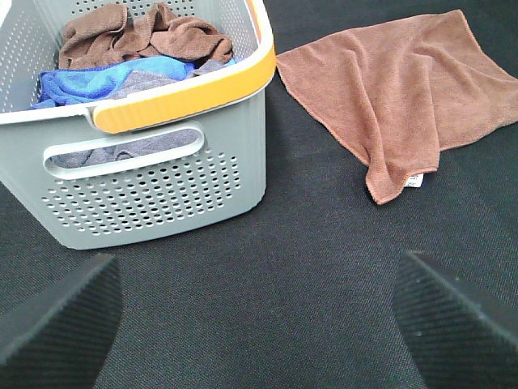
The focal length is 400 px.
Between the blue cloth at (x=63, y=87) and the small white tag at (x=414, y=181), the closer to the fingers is the small white tag.
